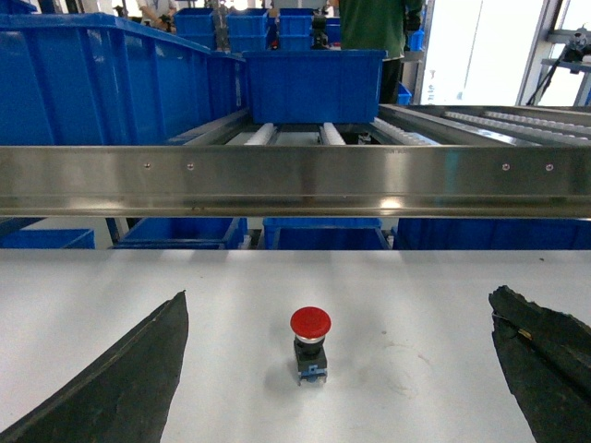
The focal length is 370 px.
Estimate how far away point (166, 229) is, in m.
1.435
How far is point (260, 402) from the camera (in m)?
0.352
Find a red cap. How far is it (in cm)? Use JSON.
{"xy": [310, 322], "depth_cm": 34.4}
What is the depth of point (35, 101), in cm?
45.1
